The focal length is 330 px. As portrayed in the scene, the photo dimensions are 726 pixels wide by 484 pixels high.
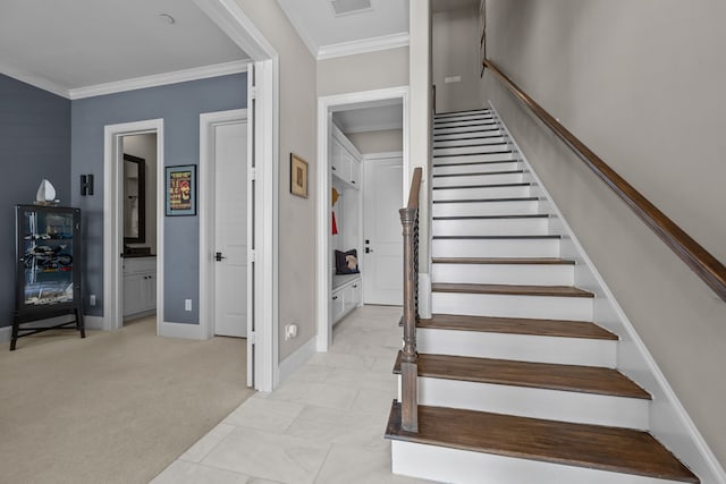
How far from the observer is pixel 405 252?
4.90ft

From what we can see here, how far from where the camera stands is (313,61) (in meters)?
3.08

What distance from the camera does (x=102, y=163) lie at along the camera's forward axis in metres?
3.82

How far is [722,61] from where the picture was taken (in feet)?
3.52

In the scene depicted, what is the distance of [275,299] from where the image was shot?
2.38 meters

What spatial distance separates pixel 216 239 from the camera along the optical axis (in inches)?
142

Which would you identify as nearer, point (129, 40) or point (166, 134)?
point (129, 40)

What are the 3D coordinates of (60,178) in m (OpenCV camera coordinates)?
(-3.52, -0.74, 3.79)

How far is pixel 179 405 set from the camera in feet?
6.97

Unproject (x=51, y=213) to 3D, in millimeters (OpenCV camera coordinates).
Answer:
(-3304, -301, 3459)

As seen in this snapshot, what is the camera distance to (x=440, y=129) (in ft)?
14.8

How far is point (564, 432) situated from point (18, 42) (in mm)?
4993

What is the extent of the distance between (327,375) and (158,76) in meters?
3.60

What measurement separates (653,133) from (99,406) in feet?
11.2

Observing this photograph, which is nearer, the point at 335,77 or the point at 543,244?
the point at 543,244

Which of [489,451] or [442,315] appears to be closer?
[489,451]

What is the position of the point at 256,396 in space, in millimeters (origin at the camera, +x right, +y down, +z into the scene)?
(-729, 1060, 2240)

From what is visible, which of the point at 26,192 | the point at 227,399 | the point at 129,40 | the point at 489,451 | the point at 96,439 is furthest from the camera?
the point at 26,192

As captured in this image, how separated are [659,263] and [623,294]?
351 millimetres

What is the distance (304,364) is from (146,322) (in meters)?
2.56

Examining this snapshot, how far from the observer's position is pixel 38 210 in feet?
10.9

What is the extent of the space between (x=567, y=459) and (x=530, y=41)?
334cm

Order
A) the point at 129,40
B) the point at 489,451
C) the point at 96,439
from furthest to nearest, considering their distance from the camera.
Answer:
the point at 129,40
the point at 96,439
the point at 489,451
